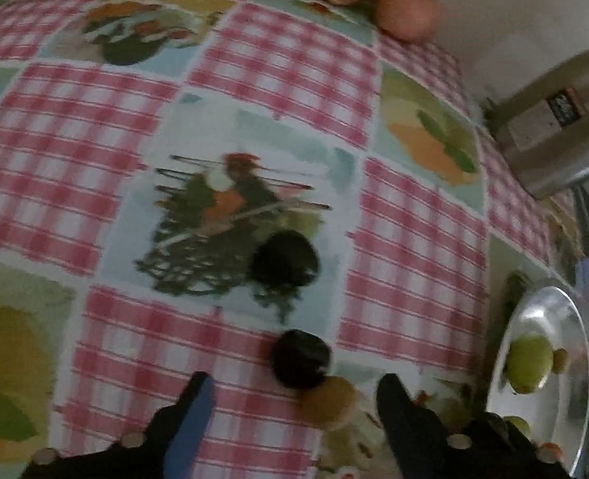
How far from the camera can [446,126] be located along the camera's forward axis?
0.249 metres

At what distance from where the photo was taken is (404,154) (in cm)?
21.4

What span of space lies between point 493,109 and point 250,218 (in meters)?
0.333

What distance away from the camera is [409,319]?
0.577 feet

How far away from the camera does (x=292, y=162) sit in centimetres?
17.9

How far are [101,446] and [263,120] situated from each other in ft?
0.627

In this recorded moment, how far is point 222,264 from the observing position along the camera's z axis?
14.8cm

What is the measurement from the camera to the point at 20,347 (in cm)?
10.0

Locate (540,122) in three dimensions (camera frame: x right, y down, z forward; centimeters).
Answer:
(24.4, -13.1, 23.7)

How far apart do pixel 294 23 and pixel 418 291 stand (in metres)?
0.231

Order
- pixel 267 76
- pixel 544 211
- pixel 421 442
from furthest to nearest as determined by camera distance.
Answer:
1. pixel 544 211
2. pixel 267 76
3. pixel 421 442

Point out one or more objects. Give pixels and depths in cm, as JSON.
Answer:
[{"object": "small tan fruit", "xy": [330, 401], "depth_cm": 12.3}]

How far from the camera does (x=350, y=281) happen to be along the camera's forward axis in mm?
169

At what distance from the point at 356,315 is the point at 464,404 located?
0.354ft

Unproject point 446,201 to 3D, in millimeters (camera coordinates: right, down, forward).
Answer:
(111, -31, 217)

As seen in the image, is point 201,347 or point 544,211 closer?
point 201,347

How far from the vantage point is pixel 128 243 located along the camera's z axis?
0.135 metres

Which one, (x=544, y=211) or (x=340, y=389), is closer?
(x=340, y=389)
